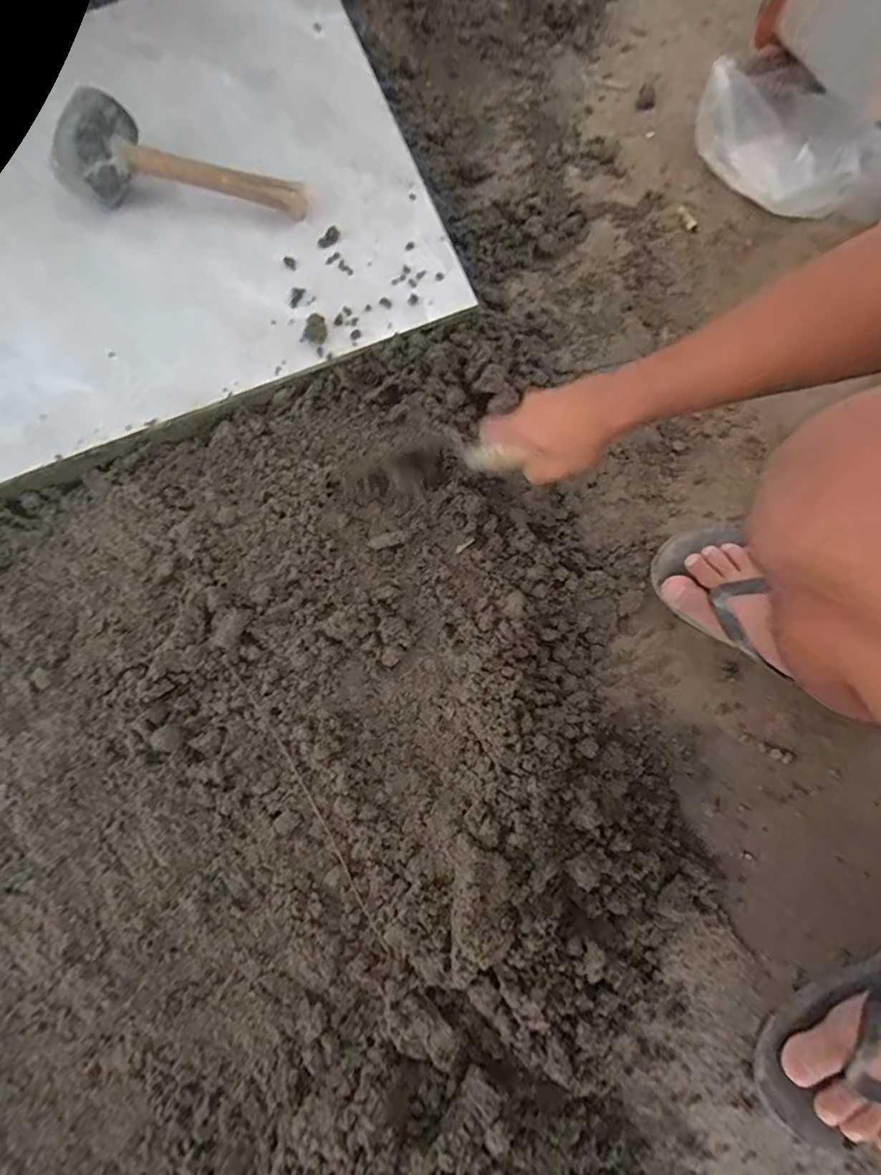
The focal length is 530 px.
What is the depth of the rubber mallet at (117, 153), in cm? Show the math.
Endpoints: (64, 106), (305, 217)
Actual span ≈ 30.9 cm
Span in the image = √((305 − 64)² + (217 − 106)²) = 265 px
Depth = focal length × actual span / span in the image = 530 × 30.9 / 265 = 61.8 cm
